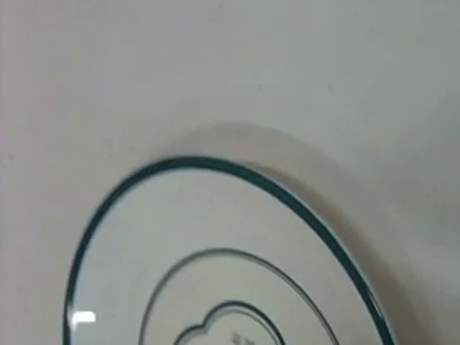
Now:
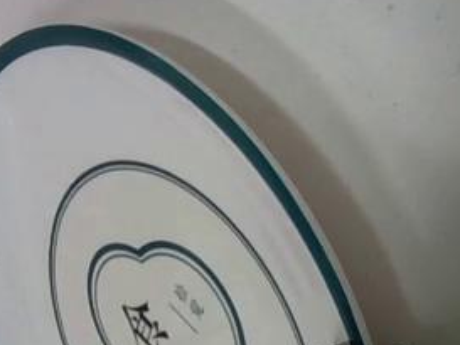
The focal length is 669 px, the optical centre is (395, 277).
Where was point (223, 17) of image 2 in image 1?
[239, 114]
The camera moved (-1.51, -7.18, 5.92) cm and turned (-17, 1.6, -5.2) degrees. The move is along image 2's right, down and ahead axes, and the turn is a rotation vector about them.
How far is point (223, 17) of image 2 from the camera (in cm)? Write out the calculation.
Same point in image 1: (239, 114)
Lens distortion: small
Corrected for the turn = (239, 114) rotated by (17, -1.6, 5.2) degrees = (224, -139)
Disparity in y = -139 − 17 = -156 px
Pixels from centre = -139 − 277 = -416 px
Depth = (focal length × move down − pixels from centre × move ahead) / disparity = (669 × (-7.18) − (-416) × 5.92) / (-156) = (-4803.42 − (-2462.72)) / (-156) = -2340.7 / (-156) = 15.0 cm
